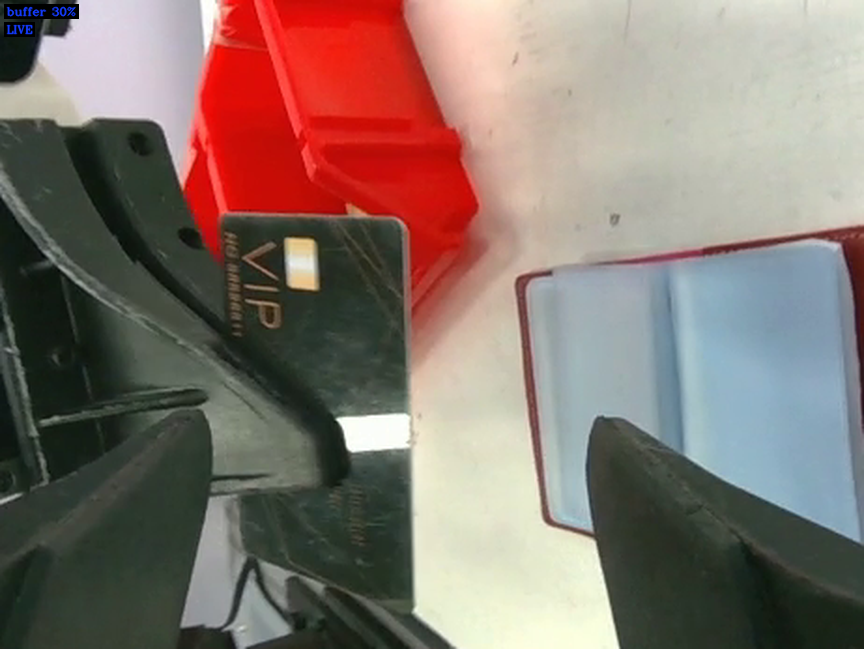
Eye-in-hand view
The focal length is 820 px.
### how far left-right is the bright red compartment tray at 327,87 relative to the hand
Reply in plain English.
The TCP must translate sideways to align with the bright red compartment tray at 327,87, by 3.3 cm to the left.

